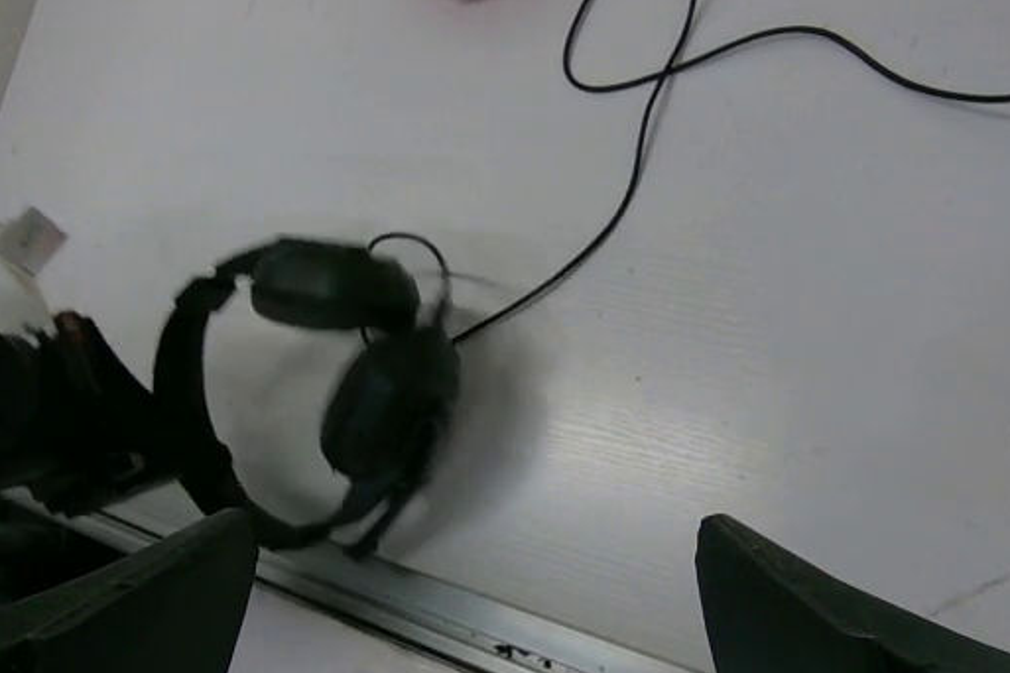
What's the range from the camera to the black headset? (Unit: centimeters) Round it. 39
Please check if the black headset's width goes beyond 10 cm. yes
